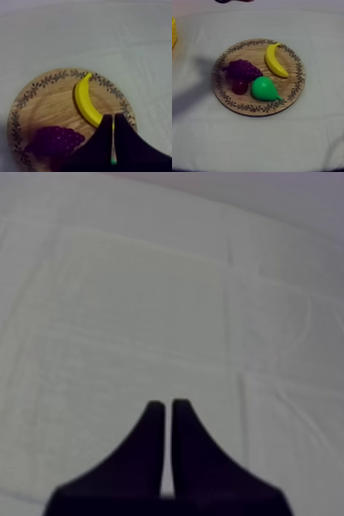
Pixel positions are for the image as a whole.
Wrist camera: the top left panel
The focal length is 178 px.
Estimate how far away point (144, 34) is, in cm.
60.7
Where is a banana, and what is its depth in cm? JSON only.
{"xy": [85, 103], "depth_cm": 41.9}
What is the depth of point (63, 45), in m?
0.487
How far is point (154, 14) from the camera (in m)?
0.662
